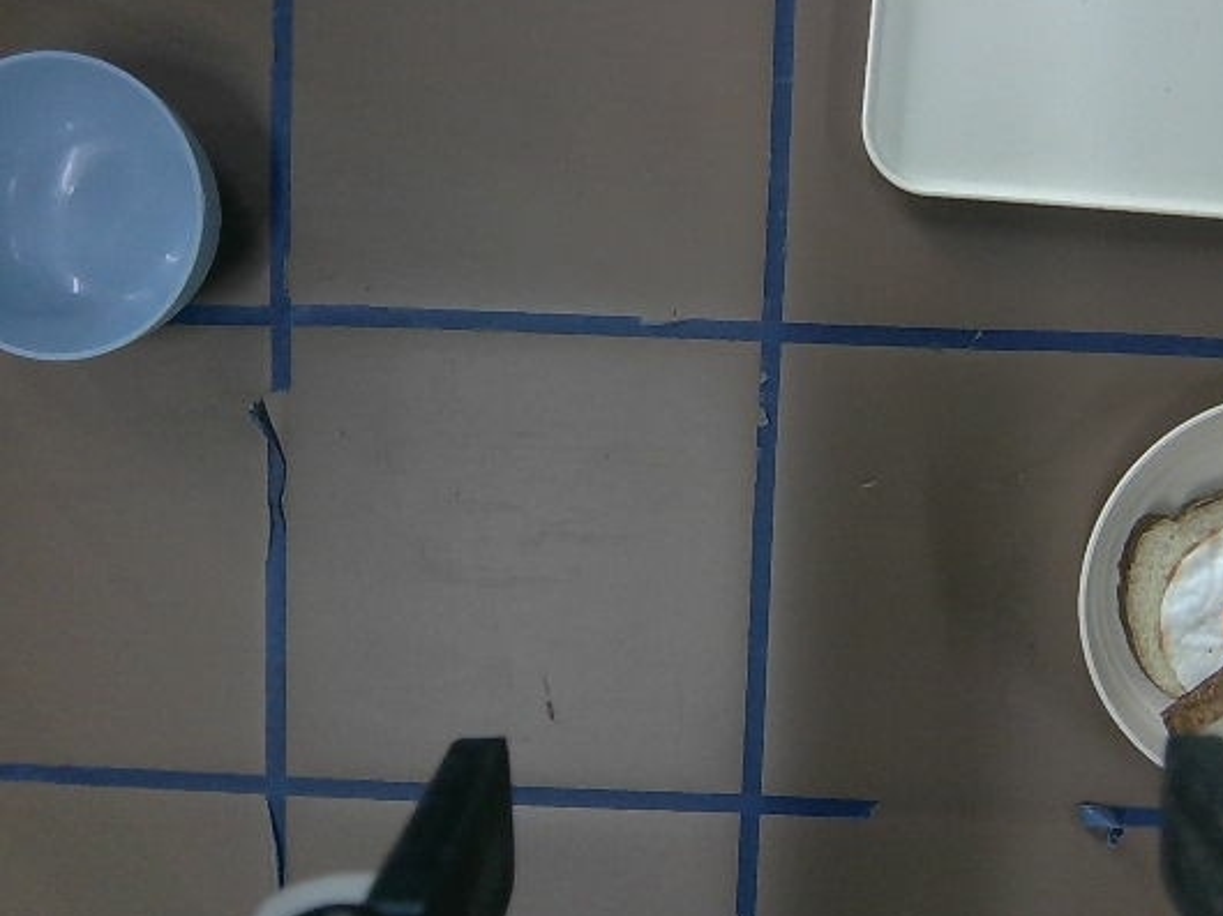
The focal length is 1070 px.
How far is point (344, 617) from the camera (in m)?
0.532
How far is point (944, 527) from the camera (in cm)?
52.9
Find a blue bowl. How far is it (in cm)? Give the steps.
Position in the image: (109, 204)
Endpoints: (109, 65), (109, 349)
Apparent size = 349 − 65 = 284 px
True size ≈ 12.7 cm
Depth = focal length × true size ÷ apparent size = 1070 × 12.7 ÷ 284 = 47.8 cm
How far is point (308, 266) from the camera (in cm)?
52.1
